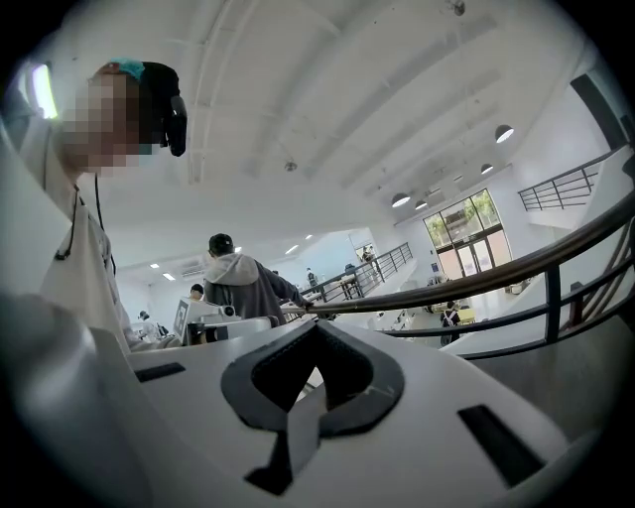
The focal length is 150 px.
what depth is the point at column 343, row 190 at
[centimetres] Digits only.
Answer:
463.6
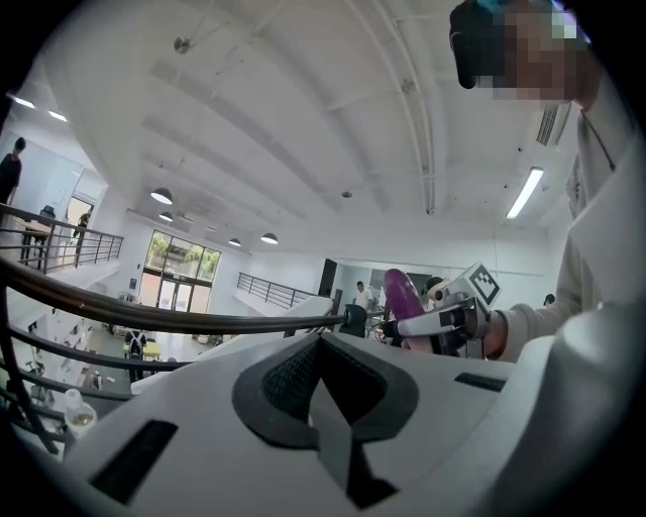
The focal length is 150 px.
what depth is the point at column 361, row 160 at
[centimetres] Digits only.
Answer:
250.1
